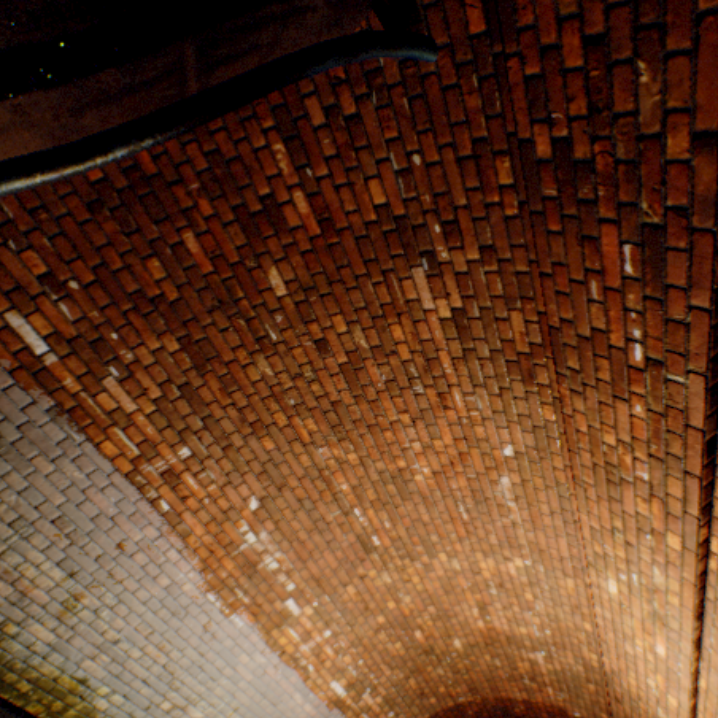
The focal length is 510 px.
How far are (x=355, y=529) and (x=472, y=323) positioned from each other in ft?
8.28

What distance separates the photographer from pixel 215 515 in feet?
13.5

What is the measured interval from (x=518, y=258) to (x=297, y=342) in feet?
5.37

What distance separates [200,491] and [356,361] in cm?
164

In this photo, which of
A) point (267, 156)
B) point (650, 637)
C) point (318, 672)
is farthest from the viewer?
point (318, 672)

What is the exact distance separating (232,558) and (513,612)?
3071 millimetres

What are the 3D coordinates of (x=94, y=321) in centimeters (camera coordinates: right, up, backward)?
(-165, 22, -325)

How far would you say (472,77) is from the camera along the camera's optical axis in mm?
2281

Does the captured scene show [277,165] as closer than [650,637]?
Yes

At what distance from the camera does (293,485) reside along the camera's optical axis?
430 centimetres

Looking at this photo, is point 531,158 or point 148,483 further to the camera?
point 148,483

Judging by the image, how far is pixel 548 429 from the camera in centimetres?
333

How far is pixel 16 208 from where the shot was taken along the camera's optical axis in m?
2.89

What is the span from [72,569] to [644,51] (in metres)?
4.41

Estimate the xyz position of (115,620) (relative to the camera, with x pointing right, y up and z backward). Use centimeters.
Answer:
(-195, -210, -400)

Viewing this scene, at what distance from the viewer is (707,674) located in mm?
3399

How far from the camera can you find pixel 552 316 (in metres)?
2.59

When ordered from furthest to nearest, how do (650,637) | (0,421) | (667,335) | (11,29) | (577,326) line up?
(650,637) > (0,421) > (577,326) > (667,335) > (11,29)

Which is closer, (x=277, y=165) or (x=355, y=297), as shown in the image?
(x=277, y=165)

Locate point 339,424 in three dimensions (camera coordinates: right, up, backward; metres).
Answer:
(-0.15, -0.54, -4.04)

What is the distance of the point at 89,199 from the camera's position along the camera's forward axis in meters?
3.00

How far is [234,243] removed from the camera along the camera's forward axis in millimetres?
3241

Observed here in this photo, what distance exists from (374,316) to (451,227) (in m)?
0.85
